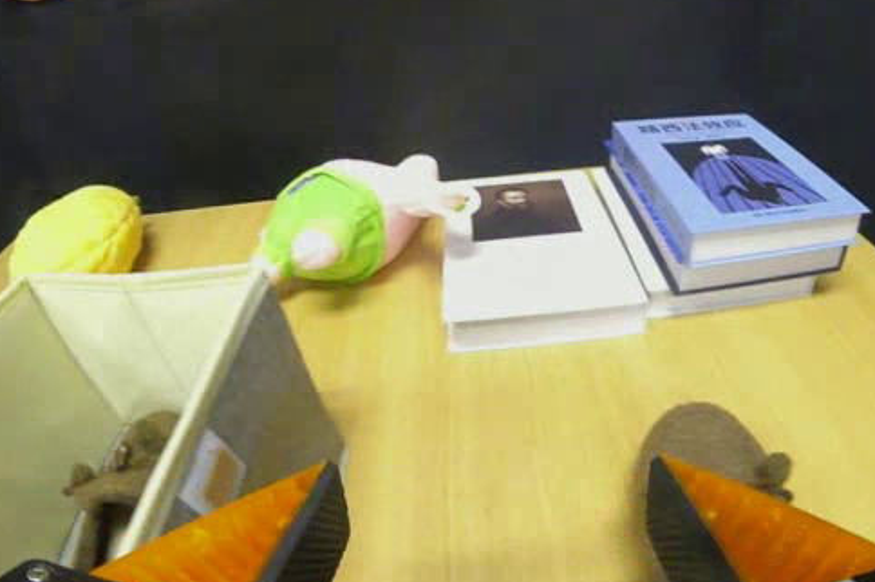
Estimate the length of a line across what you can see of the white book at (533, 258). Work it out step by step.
True size ≈ 15.8 cm
Edge pixels: (442, 269), (623, 249)
Apparent size = √((623 − 442)² + (269 − 249)²) = 182 px
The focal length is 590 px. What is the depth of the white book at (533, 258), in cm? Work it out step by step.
Depth = focal length × true size ÷ apparent size = 590 × 15.8 ÷ 182 = 51.2 cm
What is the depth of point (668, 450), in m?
0.284
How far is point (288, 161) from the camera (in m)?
0.805
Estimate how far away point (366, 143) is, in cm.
79.9
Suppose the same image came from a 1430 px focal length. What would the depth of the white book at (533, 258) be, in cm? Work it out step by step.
Depth = focal length × true size ÷ apparent size = 1430 × 15.8 ÷ 182 = 124.1 cm
